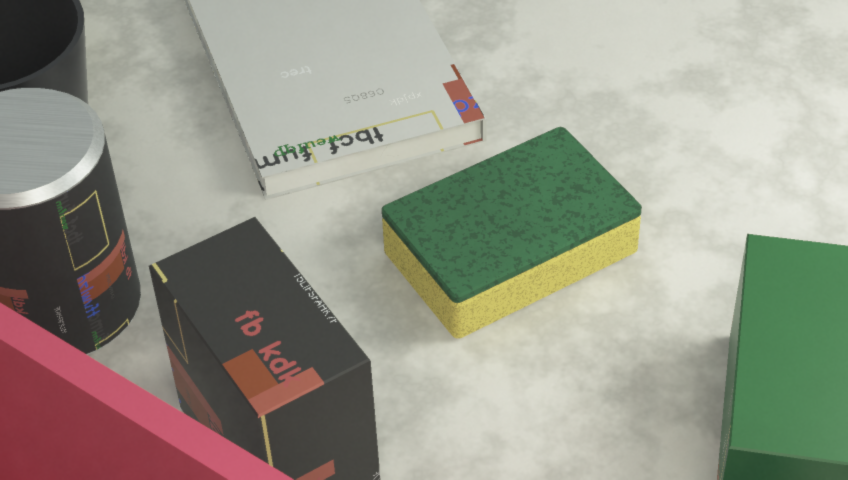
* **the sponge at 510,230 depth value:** 77 centimeters
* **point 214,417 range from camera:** 69 centimeters
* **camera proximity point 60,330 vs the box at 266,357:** the box at 266,357
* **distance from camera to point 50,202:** 69 centimeters
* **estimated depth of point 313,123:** 84 centimeters
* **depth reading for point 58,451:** 52 centimeters
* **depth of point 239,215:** 82 centimeters
